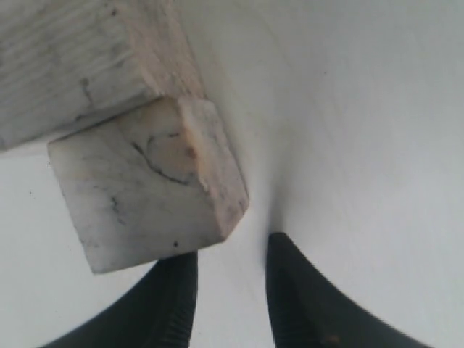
[INFO] Fingers up or down in cam image for the smallest cube located at (148, 196): Up
[INFO] sideways move to the smallest cube located at (148, 196): 19 mm left
